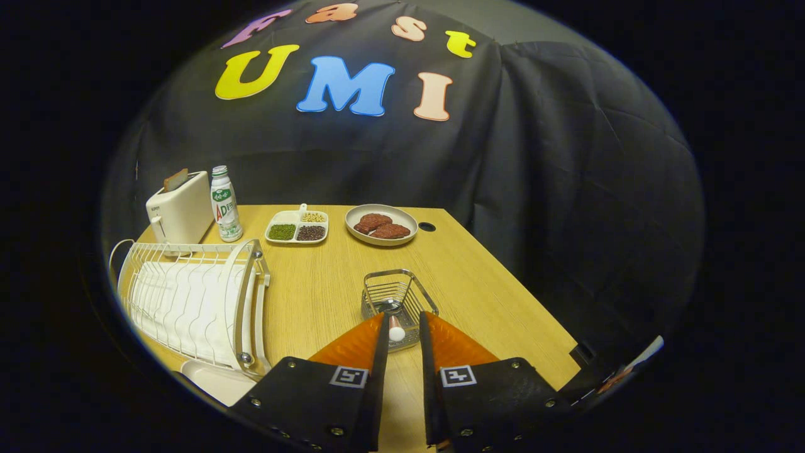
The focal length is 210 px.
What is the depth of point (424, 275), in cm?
40.9
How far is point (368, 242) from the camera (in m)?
0.46
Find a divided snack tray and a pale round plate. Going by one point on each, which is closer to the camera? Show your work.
Divided snack tray: at (286, 218), depth ≈ 47.0 cm
Pale round plate: at (400, 218), depth ≈ 59.7 cm
Comparison: 47.0 < 59.7
Closer: divided snack tray
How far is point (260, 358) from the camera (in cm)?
15.1
